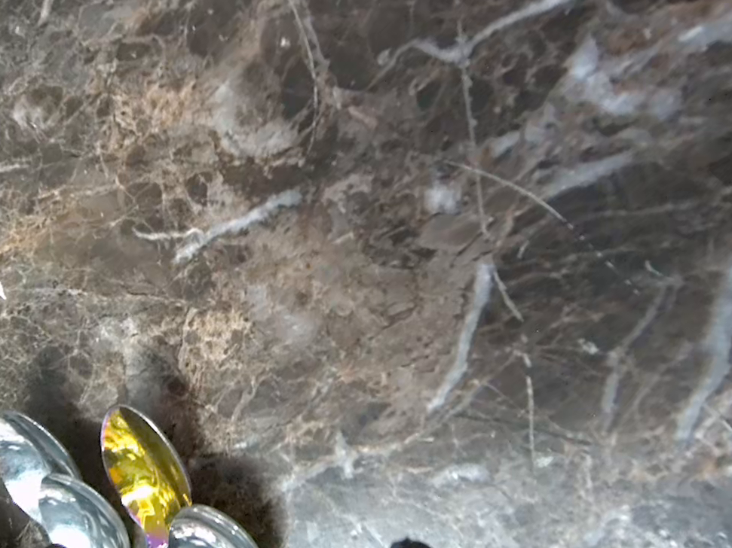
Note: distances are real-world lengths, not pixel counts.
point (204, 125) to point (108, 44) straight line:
5 centimetres
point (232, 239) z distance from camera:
16 centimetres
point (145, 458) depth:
15 centimetres
